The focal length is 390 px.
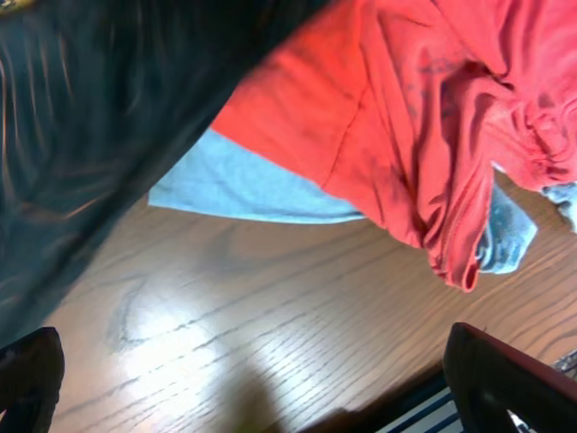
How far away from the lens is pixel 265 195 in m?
0.291

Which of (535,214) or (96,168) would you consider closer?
(96,168)

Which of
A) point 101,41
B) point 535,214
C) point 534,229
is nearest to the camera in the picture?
point 101,41

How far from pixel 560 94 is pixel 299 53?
0.206 m

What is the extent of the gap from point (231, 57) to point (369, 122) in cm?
10.7

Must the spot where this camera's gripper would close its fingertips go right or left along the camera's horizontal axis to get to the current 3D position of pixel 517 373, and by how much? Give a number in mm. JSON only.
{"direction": "right", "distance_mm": 50}

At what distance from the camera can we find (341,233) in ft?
1.027

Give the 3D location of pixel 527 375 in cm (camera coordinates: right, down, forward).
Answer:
(4.1, 2.8, 7.2)

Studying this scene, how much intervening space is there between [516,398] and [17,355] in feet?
0.316

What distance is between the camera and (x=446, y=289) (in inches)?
13.52

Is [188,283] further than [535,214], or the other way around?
[535,214]

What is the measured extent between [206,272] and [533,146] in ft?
0.877

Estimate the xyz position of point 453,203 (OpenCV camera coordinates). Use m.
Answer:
(0.108, -0.008, 0.269)

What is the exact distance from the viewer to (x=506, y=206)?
27.7cm

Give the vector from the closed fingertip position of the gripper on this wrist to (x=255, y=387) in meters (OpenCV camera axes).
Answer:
(-0.018, 0.105, 0.222)

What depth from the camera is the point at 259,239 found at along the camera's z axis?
0.298m

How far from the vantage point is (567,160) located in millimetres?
323

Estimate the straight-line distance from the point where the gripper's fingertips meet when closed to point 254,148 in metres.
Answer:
0.201

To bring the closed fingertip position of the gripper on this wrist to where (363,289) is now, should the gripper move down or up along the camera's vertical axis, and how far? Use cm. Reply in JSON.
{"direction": "down", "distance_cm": 2.5}

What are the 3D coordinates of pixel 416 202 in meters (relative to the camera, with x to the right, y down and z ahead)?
(0.089, -0.010, 0.286)

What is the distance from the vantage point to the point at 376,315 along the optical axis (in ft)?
1.089

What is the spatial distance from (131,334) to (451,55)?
31.4 centimetres

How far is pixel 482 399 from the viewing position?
0.273ft

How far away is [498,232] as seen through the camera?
270 mm

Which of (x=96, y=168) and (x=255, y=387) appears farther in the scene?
(x=255, y=387)

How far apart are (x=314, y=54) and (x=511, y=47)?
14.8 centimetres

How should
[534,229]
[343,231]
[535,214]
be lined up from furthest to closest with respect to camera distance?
[535,214], [343,231], [534,229]
